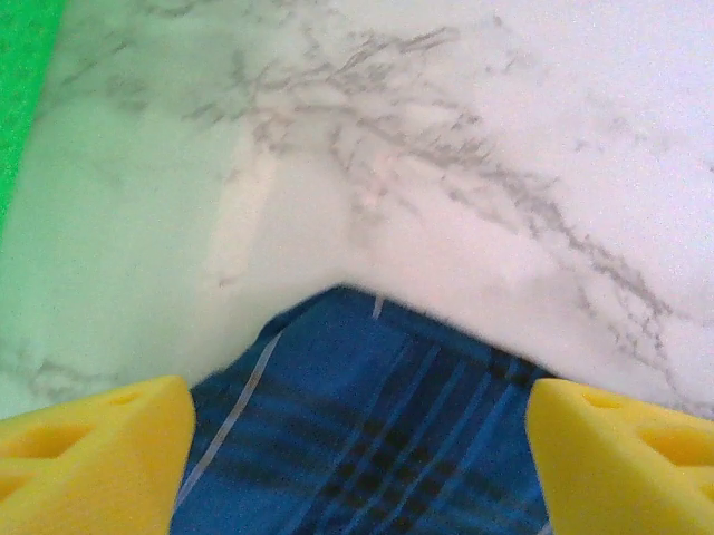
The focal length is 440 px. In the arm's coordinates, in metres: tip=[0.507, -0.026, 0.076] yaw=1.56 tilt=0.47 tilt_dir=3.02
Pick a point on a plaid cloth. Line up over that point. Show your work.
Plaid cloth: pixel (365, 418)
Where the gripper would land: (352, 344)
Gap right in the picture ≈ 0.005 m
Gap up in the picture ≈ -0.026 m
Picture right, in the arm's axes = (cos(yaw), sin(yaw)) = (cos(1.56), sin(1.56)) = (0.011, 1.000)
Picture up, in the arm's axes = (-sin(yaw), cos(yaw)) = (-1.000, 0.011)
Move = gap right · picture right + gap up · picture up = 0.005 · (0.011, 1.000) + (-0.026) · (-1.000, 0.011) = (0.026, 0.005) m
New position = tip + move = (0.507, -0.026) + (0.026, 0.005) = (0.533, -0.021) m
Distance to move = √(0.026² + 0.005²) = 0.026 m
Lined up before moving (within 0.02 m)? 0.026 ≥ 0.02, so no
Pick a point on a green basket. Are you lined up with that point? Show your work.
Green basket: pixel (28, 21)
Where the gripper would land: (352, 344)
Gap right in the picture ≈ -0.098 m
Gap up in the picture ≈ 0.100 m
Picture right, in the arm's axes = (cos(yaw), sin(yaw)) = (cos(1.56), sin(1.56)) = (0.011, 1.000)
Picture up, in the arm's axes = (-sin(yaw), cos(yaw)) = (-1.000, 0.011)
Move = gap right · picture right + gap up · picture up = -0.098 · (0.011, 1.000) + 0.100 · (-1.000, 0.011) = (-0.101, -0.097) m
New position = tip + move = (0.507, -0.026) + (-0.101, -0.097) = (0.406, -0.123) m
Distance to move = √((-0.101)² + (-0.097)²) = 0.140 m
Lined up (within 0.02 m)? 0.140 ≥ 0.02, so no
